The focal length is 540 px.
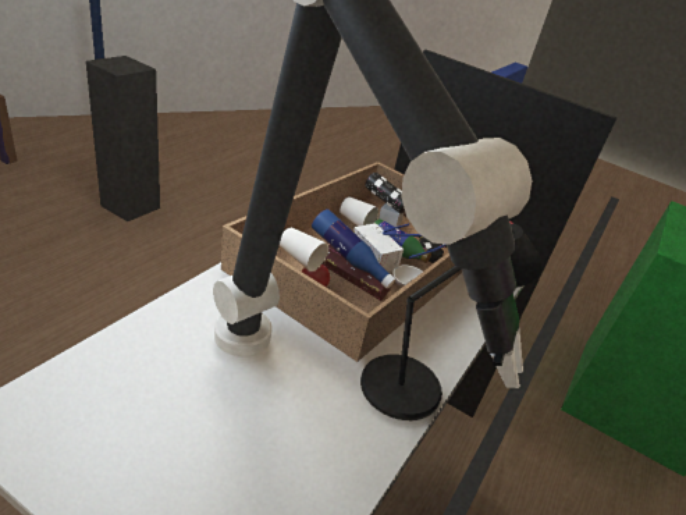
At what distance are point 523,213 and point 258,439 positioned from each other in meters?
1.224

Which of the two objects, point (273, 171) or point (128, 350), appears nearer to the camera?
point (273, 171)

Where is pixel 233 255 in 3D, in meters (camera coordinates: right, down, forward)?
(-0.242, -0.003, 1.212)

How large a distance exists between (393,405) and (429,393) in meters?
0.085

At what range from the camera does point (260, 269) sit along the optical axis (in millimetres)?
942

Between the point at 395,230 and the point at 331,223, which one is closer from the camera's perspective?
the point at 331,223

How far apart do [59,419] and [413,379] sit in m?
0.616

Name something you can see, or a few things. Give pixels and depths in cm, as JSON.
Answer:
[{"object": "can", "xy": [386, 191], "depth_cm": 149.5}, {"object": "cup", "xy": [304, 248], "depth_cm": 116.0}, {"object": "box", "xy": [355, 274], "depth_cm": 126.2}]

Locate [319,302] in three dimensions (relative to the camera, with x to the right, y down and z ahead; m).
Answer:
(-0.047, 0.092, 1.093)

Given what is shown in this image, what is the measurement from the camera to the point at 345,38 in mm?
591

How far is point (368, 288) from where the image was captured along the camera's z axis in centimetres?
125.8

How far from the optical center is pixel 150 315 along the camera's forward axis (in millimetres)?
1104

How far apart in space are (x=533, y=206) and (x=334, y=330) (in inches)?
37.85

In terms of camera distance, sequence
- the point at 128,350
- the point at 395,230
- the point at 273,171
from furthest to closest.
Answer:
the point at 395,230 > the point at 128,350 > the point at 273,171

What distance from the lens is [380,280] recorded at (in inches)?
48.06

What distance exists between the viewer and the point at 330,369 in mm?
1061

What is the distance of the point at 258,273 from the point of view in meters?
0.948

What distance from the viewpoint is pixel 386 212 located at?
4.989 ft
